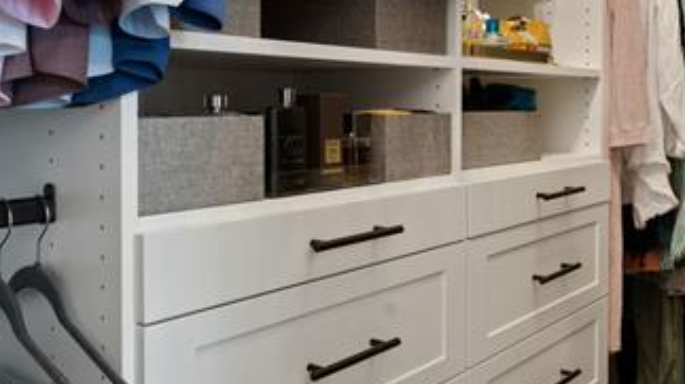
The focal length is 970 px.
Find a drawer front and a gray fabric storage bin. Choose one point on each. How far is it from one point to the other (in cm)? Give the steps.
Drawer front: pixel (287, 242), depth ≈ 131.4 cm
Gray fabric storage bin: pixel (359, 15), depth ≈ 155.3 cm
Offset across the image ≈ 34.0 cm
Depth offset = 155.3 - 131.4 = 23.9 cm
Total distance = sqrt(offset across the image^2 + depth offset^2) = sqrt(34.0^2 + 23.9^2) = 41.6 cm
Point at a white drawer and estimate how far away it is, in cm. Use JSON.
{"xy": [293, 372], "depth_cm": 132.6}
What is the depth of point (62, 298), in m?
1.220
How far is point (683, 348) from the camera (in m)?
2.443
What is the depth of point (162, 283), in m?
1.171
